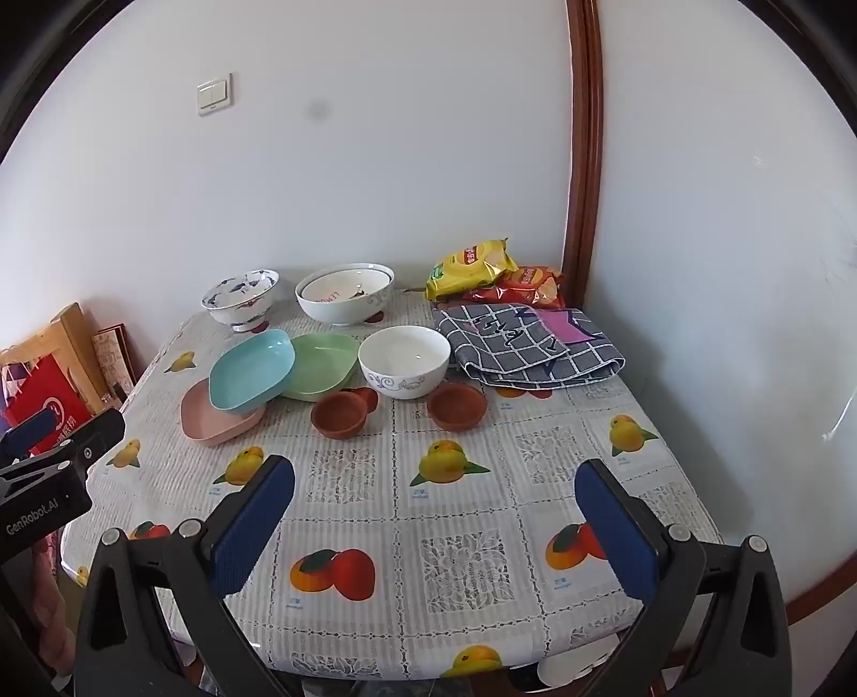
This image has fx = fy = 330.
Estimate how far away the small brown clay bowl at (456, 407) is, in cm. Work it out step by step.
Real span ≈ 7.1 cm
Edge pixels: (427, 403), (485, 411)
Span in pixels = sqrt((485 - 427)^2 + (411 - 403)^2) = 59 px
Depth = focal length * real span / span in pixels = 330 * 7.1 / 59 = 39.7 cm
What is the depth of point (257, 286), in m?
0.66
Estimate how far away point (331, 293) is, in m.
0.67
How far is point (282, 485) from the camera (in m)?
0.10
